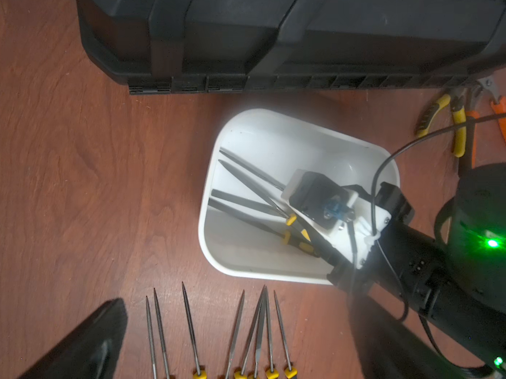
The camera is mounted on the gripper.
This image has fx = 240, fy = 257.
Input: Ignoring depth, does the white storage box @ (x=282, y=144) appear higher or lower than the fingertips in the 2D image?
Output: higher
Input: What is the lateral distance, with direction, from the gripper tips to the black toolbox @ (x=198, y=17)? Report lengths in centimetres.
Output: 2.1 cm left
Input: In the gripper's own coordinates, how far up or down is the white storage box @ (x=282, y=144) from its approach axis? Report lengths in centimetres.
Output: 3.4 cm down
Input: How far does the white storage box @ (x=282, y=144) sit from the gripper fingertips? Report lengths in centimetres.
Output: 25.0 cm
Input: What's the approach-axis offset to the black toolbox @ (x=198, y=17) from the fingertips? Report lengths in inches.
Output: 3.2 in
